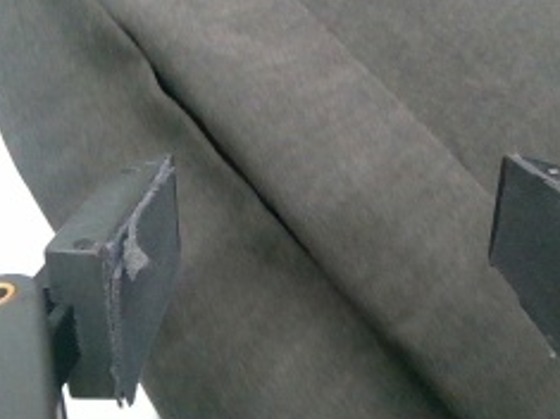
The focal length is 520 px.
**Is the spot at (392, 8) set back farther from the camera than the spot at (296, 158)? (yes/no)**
yes

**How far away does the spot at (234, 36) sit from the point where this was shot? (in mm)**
142 mm

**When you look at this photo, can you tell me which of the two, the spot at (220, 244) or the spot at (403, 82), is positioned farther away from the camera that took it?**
the spot at (403, 82)

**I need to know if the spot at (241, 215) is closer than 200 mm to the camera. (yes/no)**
yes

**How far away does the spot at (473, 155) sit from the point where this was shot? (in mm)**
145 mm

